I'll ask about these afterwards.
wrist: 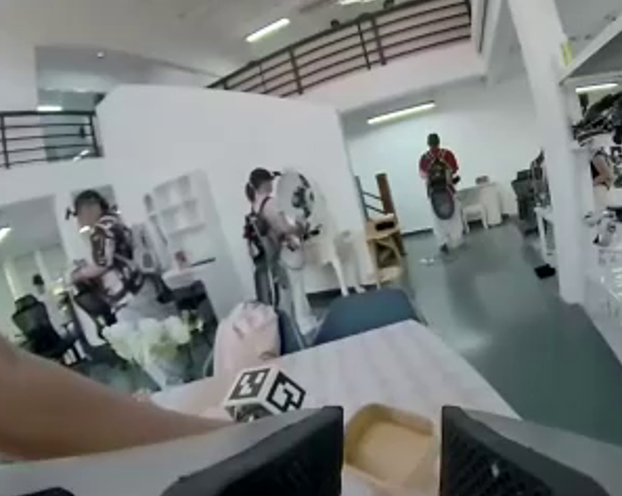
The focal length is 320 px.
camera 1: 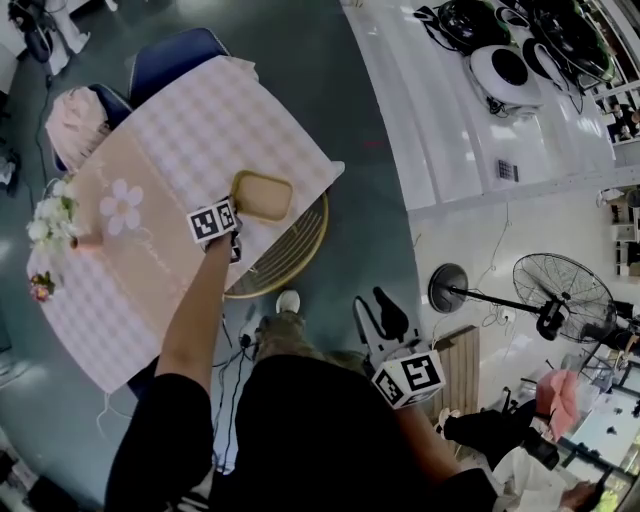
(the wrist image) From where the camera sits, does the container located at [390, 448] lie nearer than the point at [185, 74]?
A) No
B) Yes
B
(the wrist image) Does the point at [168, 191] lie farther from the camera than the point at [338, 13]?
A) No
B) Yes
A
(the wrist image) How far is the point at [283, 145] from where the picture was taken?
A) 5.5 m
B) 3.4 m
B
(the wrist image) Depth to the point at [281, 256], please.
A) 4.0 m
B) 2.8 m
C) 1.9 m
B
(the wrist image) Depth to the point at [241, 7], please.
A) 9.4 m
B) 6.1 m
B
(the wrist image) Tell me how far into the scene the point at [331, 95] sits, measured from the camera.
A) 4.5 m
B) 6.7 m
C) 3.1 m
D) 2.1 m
A
